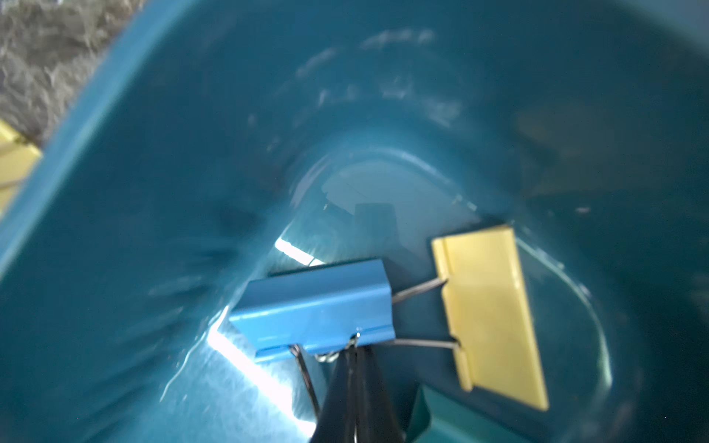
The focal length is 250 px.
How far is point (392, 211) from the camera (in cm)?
9.2
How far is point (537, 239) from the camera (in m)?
0.088
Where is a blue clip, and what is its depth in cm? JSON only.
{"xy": [311, 308], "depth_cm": 8.1}
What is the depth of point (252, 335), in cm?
8.5
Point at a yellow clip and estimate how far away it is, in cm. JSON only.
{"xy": [498, 363], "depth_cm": 8.3}
